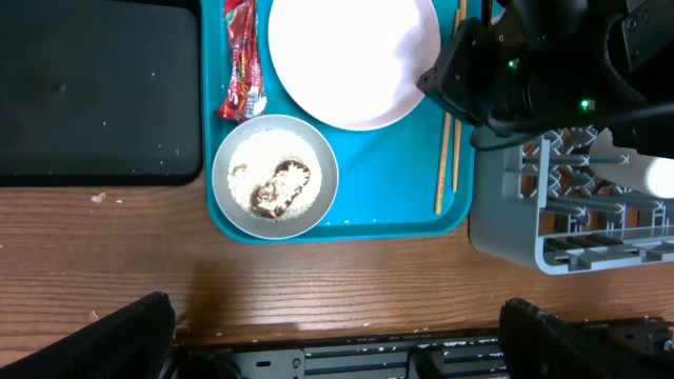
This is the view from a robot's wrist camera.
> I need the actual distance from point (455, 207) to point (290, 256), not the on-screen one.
20.5 centimeters
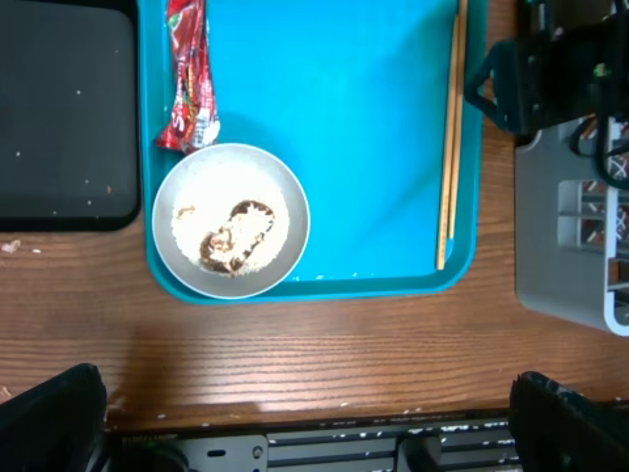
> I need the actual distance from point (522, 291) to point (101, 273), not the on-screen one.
40.1 centimeters
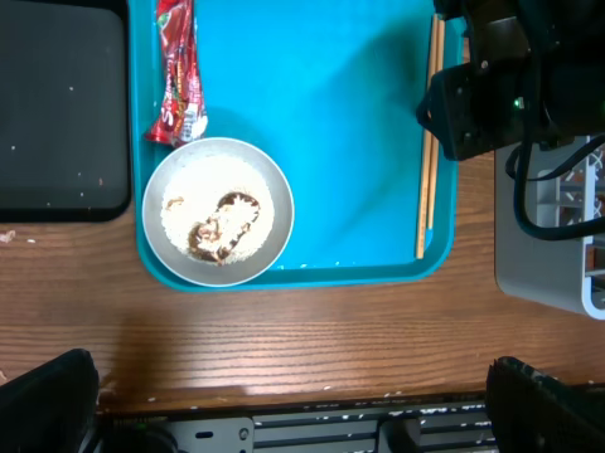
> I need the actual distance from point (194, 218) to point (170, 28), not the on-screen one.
15.8 centimeters
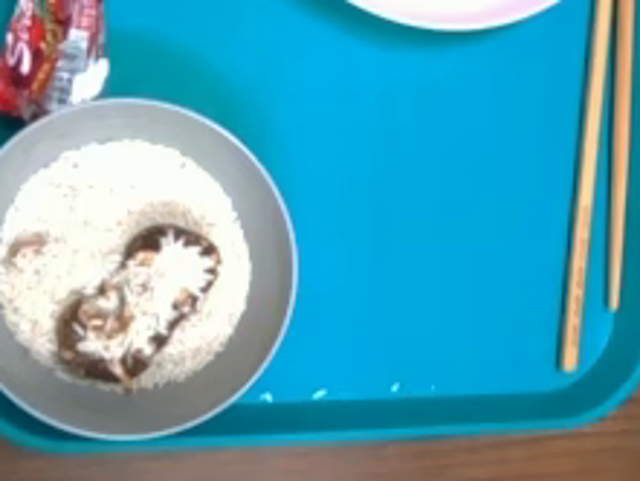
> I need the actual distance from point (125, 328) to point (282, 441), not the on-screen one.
7.9 centimeters
